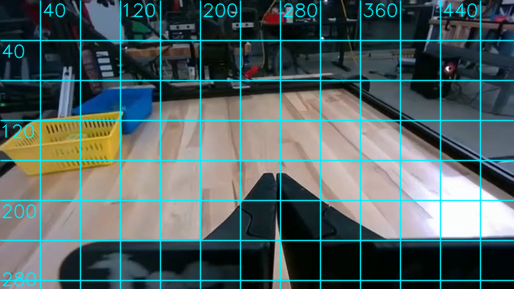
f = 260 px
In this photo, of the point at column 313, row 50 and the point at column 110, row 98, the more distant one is the point at column 313, row 50.
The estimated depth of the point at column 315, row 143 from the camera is 0.48 m.
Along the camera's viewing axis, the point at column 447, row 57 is 2.94 m out.
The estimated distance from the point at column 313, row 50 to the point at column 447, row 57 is 1.84 m.
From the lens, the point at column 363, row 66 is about 4.37 m away.
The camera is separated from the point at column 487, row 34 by 2.79 m.
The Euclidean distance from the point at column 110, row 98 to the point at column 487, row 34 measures 3.72 m.
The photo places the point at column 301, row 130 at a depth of 0.54 m.
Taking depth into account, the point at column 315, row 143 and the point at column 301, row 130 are 0.06 m apart.
